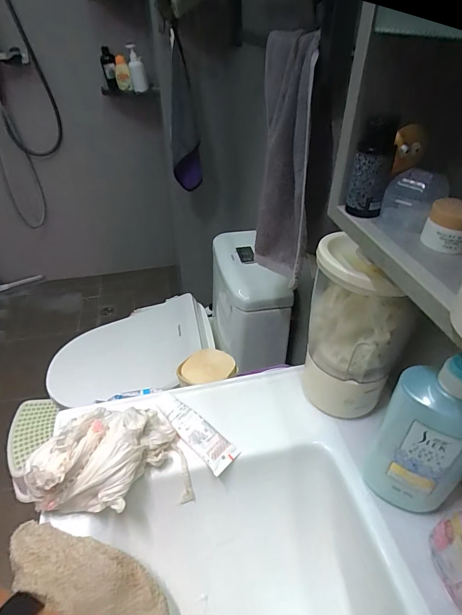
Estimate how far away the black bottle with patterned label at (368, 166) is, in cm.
34.0
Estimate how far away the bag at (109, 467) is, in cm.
45.1
